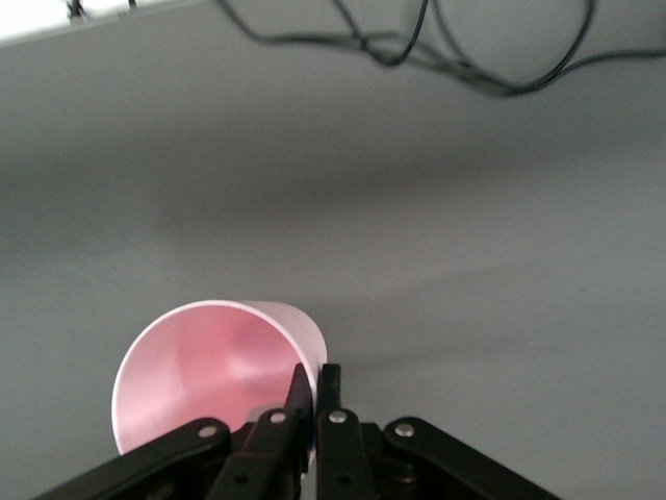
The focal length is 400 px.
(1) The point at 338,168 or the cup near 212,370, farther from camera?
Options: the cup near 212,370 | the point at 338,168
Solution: the point at 338,168
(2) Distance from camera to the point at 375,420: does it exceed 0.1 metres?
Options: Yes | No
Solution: Yes
